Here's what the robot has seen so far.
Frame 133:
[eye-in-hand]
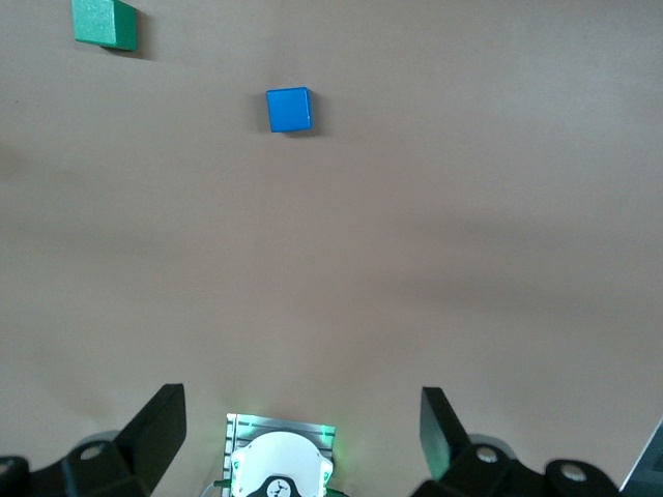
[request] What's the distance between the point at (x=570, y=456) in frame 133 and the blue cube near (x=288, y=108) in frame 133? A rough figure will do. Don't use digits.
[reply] seven hundred ninety-three millimetres
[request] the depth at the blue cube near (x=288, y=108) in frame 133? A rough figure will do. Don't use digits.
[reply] four hundred eighty-one millimetres
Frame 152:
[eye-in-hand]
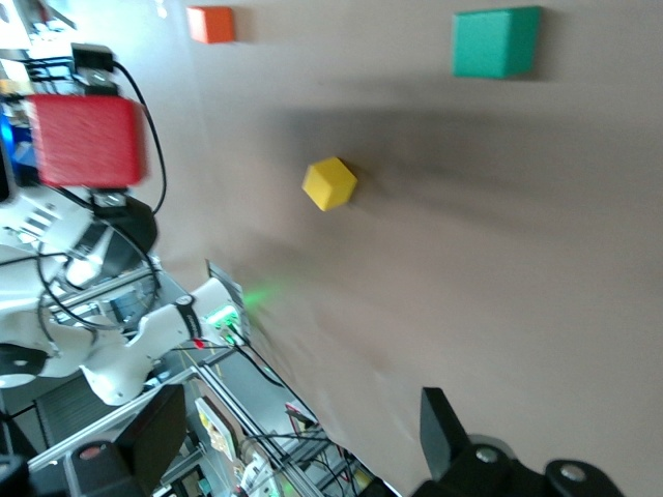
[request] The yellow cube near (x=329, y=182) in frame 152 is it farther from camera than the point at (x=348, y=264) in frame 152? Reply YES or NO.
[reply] NO
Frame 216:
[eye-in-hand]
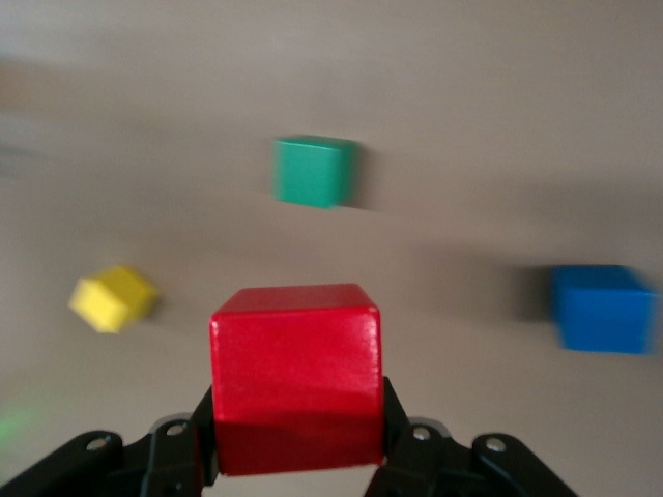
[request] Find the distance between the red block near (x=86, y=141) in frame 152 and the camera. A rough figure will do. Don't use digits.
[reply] two hundred nineteen millimetres
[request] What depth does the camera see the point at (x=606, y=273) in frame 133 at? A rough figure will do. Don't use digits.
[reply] six hundred seventeen millimetres
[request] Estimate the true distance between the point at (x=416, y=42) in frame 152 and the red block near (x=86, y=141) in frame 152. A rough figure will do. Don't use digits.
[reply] three hundred thirty-four millimetres
